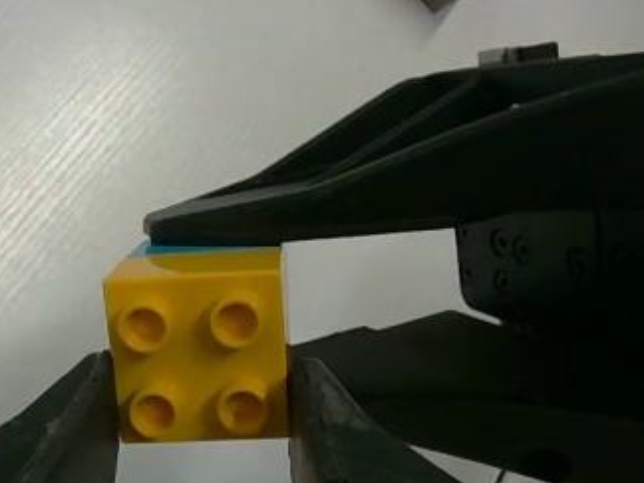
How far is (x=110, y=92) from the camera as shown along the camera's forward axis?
1.400 feet

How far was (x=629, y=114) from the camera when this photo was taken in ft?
0.41

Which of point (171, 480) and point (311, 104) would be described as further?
point (311, 104)

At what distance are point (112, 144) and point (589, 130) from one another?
0.33 m

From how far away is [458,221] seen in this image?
0.481ft

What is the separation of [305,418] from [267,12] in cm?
41.2

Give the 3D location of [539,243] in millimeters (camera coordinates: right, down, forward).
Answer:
(48, 1, 180)

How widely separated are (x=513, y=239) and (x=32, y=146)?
29.3cm

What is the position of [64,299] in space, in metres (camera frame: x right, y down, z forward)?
(-0.135, 0.030, 0.395)

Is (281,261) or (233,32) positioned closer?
(281,261)

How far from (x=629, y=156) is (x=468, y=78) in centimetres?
6.1

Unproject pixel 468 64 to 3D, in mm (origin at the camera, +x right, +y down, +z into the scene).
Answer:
(101, -124, 570)

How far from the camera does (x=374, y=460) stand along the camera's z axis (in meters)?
0.09

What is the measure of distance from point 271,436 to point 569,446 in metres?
0.06

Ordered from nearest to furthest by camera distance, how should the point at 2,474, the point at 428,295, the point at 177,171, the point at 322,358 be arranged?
1. the point at 2,474
2. the point at 322,358
3. the point at 177,171
4. the point at 428,295

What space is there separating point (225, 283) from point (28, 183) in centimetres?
29.5

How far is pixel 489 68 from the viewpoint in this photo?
0.18 meters

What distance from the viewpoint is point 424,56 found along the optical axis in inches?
21.66

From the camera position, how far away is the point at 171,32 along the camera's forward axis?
452mm

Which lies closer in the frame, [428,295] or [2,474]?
[2,474]

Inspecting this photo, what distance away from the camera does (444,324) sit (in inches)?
7.64

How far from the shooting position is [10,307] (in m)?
0.38

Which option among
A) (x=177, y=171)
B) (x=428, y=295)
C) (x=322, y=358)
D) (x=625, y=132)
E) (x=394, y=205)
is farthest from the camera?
(x=428, y=295)
